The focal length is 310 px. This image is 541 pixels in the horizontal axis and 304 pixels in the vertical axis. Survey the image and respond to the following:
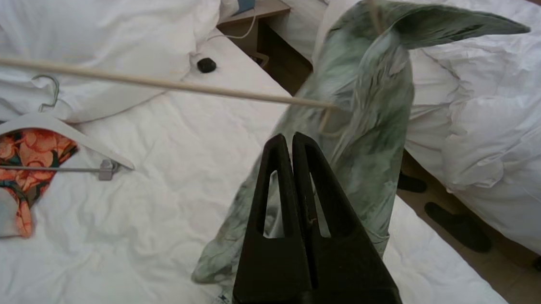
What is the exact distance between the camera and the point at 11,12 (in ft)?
2.196

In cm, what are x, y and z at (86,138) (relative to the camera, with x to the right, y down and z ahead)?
(-43.8, -3.2, 72.3)

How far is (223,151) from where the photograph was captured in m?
0.778

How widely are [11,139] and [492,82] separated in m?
1.277

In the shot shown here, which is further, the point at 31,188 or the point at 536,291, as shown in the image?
the point at 536,291

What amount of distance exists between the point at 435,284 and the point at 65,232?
0.725m

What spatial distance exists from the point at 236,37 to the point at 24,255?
48.04 inches

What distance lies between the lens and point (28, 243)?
22.85 inches

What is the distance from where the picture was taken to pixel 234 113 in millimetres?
883

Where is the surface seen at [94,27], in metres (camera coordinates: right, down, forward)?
(-0.424, -0.300, 0.736)

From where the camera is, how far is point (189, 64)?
37.33 inches

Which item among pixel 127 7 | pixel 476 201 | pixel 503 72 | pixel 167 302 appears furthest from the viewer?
pixel 476 201

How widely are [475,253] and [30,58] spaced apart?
1.657 metres

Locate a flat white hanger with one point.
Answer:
[45, 125]

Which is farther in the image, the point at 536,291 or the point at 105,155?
the point at 536,291

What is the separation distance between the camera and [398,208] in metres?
0.710

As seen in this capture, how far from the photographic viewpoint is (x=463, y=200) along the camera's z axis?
3.593 feet

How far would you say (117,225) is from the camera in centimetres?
62.0
